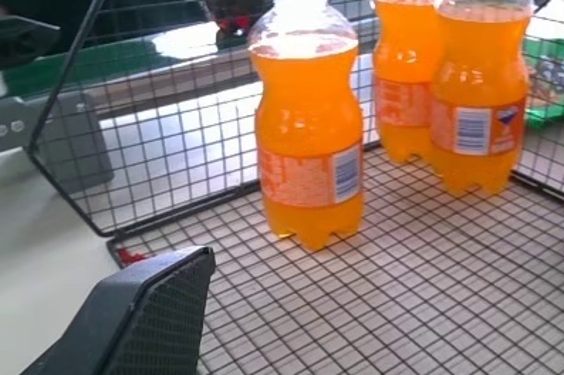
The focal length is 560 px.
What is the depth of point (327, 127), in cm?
30.1
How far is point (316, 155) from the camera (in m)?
0.304
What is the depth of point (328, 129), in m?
0.302
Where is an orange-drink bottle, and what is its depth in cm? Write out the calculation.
Location: (303, 44)
Endpoints: (261, 103), (354, 98)
Apparent size = √((354 − 261)² + (103 − 98)²) = 93 px
Physical size ≈ 5.1 cm
Depth = focal length × physical size / apparent size = 560 × 5.1 / 93 = 30.7 cm
